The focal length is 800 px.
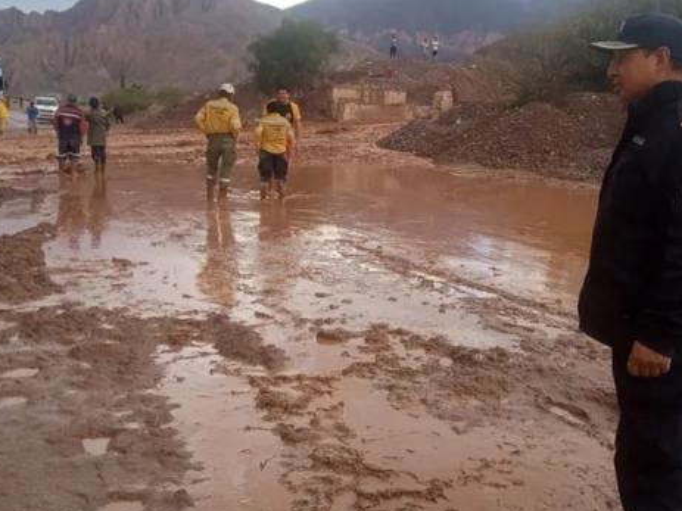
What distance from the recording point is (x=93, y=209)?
11.0 meters

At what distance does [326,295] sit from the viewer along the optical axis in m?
6.31

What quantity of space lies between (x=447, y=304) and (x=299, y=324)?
1285 millimetres

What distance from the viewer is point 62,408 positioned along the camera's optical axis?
3971 millimetres

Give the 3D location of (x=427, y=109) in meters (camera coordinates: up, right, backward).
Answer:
(6.56, 3.91, -35.59)

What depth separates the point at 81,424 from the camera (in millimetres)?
3783

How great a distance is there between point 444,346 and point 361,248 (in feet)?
11.3

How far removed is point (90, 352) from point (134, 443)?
136 centimetres

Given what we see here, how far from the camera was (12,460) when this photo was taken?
3416 millimetres

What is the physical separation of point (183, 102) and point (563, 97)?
88.4ft

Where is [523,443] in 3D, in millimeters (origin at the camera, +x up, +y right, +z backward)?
(-864, 836, -3609)

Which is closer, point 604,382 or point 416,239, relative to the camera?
point 604,382

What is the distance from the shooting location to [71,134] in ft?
48.3

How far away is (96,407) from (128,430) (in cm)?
35

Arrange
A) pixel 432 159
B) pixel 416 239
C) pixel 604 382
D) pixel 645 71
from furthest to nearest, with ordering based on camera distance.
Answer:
pixel 432 159
pixel 416 239
pixel 604 382
pixel 645 71

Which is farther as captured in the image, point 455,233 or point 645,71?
point 455,233

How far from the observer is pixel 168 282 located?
668 centimetres

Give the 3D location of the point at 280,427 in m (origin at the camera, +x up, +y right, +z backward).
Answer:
(-0.80, -0.27, -3.77)

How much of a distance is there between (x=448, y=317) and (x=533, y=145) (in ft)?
43.5

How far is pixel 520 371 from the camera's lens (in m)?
4.57

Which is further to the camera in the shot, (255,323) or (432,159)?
(432,159)

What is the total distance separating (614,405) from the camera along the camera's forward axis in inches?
161

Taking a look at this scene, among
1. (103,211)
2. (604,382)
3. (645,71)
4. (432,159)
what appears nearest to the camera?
(645,71)
